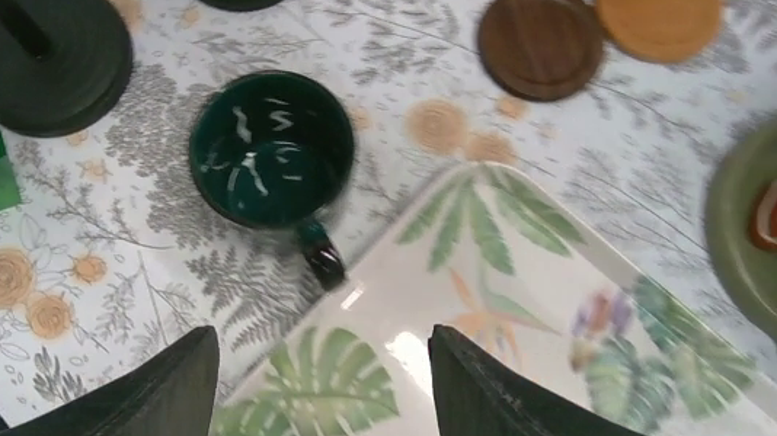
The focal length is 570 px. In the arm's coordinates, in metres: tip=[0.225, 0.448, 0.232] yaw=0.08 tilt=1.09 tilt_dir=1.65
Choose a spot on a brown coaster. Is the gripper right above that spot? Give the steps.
Brown coaster: at (540, 35)
Where the gripper would land: (330, 370)
Error right in the image: about 0.147 m
Error up in the image: about 0.230 m
Image right, in the arm's axes = (cos(yaw), sin(yaw)) = (cos(0.08), sin(0.08)) = (0.997, 0.080)
Image up, in the arm's axes = (-sin(yaw), cos(yaw)) = (-0.080, 0.997)
Move = error right * image right + error up * image up = 0.147 * (0.997, 0.080) + 0.230 * (-0.080, 0.997) = (0.128, 0.241) m
New position = tip + move = (0.225, 0.448) + (0.128, 0.241) = (0.353, 0.689) m
Distance to move = sqrt(0.128^2 + 0.241^2) = 0.273 m
Lined up (within 0.02 m)? 0.273 >= 0.02, so no
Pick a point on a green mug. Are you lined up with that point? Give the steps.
Green mug: at (272, 140)
Where the gripper would land: (330, 370)
Error right in the image: about -0.035 m
Error up in the image: about 0.139 m
Image right, in the arm's axes = (cos(yaw), sin(yaw)) = (cos(0.08), sin(0.08)) = (0.997, 0.080)
Image up, in the arm's axes = (-sin(yaw), cos(yaw)) = (-0.080, 0.997)
Move = error right * image right + error up * image up = -0.035 * (0.997, 0.080) + 0.139 * (-0.080, 0.997) = (-0.046, 0.136) m
New position = tip + move = (0.225, 0.448) + (-0.046, 0.136) = (0.179, 0.584) m
Distance to move = sqrt((-0.046)^2 + 0.136^2) = 0.144 m
Lined up (within 0.02 m)? 0.144 >= 0.02, so no
